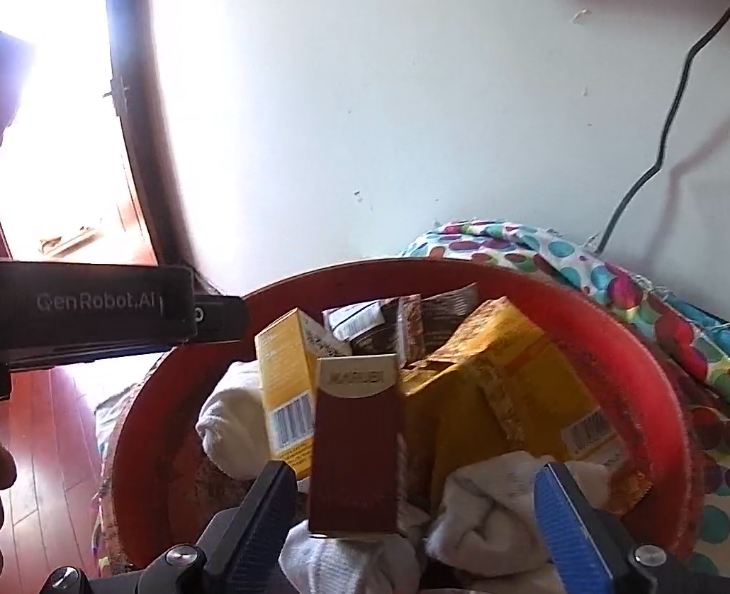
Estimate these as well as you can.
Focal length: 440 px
The spot at pixel <371, 147> is at a depth of 24.9 inches.
A string stretched from the spot at pixel <371, 147> to the spot at pixel <74, 421> would measure 56.1 inches.
Between the spot at pixel <283, 326> and the spot at pixel <446, 438>, the more distant from the lens is the spot at pixel <283, 326>.
Comparing the spot at pixel <163, 361> with the spot at pixel <660, 446>, the nearer to the camera is the spot at pixel <660, 446>.
The estimated distance from the spot at pixel <163, 361> to the spot at pixel <283, 326> is 4.3 inches.
Between the spot at pixel <435, 315> and the spot at pixel <74, 421>, the object deeper in the scene is the spot at pixel <74, 421>.
